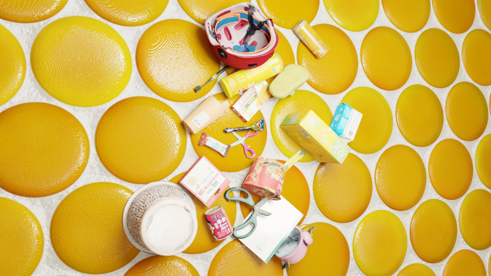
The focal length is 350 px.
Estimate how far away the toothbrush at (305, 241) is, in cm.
125.9
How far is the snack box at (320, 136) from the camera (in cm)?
122.3
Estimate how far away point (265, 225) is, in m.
1.190
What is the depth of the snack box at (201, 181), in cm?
113.5
